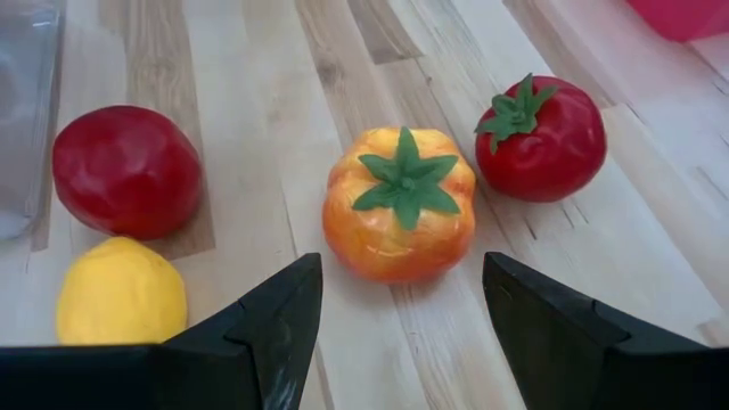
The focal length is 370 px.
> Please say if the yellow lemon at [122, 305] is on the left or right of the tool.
Should be left.
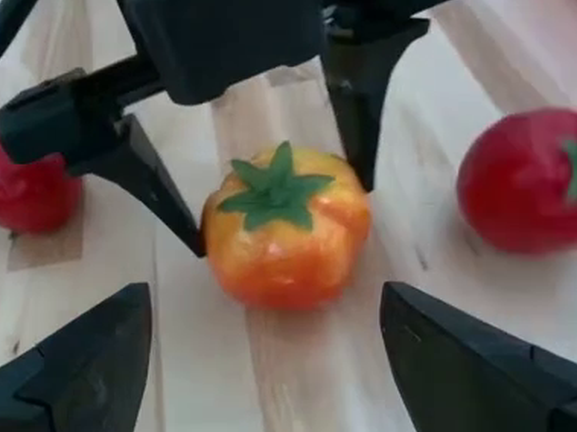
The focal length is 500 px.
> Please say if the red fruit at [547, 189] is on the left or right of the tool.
Should be right.
